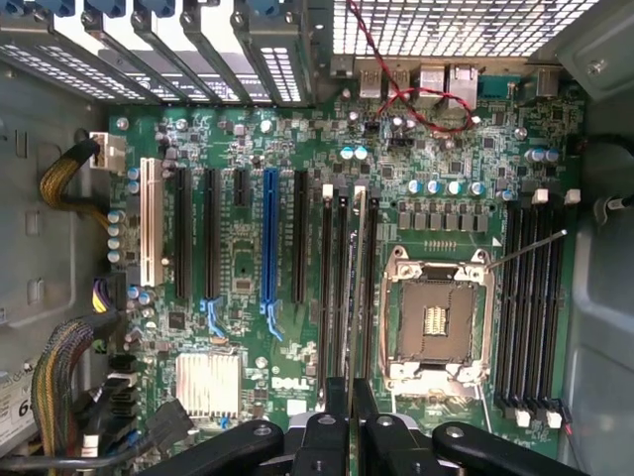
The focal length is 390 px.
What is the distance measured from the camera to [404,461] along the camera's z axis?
0.267ft

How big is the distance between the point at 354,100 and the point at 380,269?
0.381 ft

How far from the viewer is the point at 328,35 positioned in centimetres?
20.1

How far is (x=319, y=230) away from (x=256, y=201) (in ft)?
0.16

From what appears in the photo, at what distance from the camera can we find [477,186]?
0.842ft

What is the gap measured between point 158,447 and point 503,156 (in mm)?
286

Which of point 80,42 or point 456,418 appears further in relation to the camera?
point 456,418

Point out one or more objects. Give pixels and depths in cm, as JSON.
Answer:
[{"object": "bare motherboard", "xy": [238, 258], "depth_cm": 27.5}]

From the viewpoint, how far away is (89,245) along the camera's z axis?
26.3cm

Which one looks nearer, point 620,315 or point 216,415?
point 620,315

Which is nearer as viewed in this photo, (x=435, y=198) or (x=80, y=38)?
(x=80, y=38)

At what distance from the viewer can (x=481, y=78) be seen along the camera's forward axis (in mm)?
247

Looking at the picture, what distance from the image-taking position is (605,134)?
235 millimetres

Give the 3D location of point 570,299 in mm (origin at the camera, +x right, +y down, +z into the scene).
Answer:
(175, 39, 266)

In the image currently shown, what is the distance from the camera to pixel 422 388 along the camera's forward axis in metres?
0.27

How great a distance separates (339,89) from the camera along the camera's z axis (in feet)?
0.86

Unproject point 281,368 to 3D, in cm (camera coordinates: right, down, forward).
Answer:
(-2.5, 9.0, 28.0)

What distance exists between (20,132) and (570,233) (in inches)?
13.35
